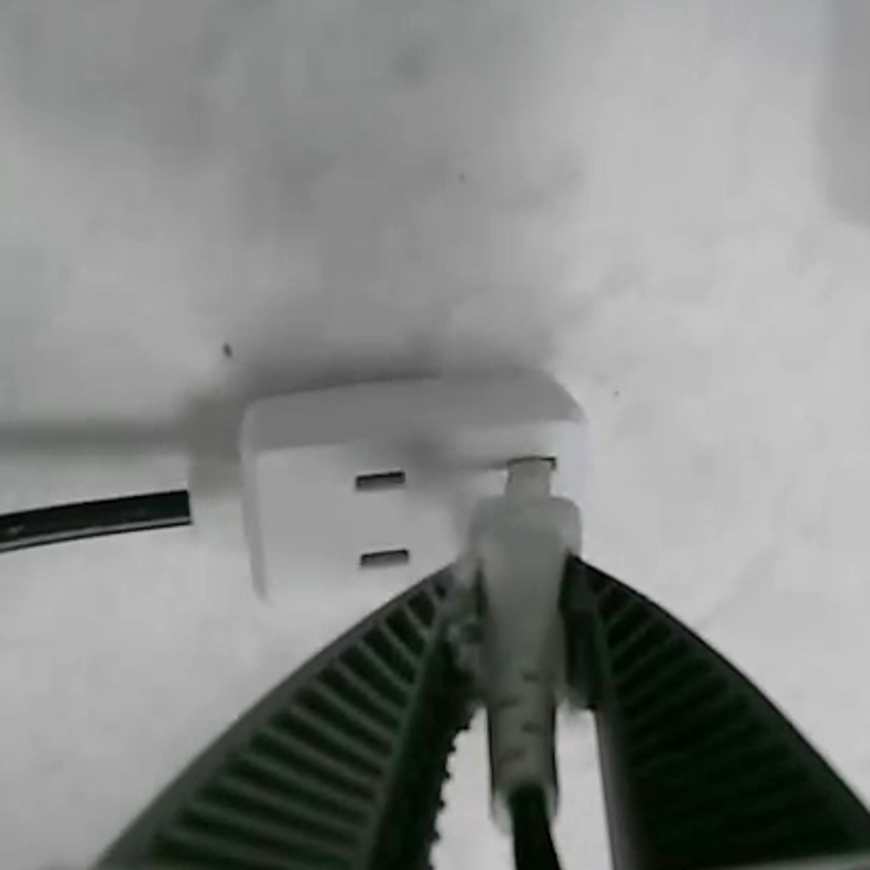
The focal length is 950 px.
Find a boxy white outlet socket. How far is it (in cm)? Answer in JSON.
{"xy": [368, 478], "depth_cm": 14.9}
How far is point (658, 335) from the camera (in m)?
0.160
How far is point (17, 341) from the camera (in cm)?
13.6
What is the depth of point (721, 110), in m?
0.145
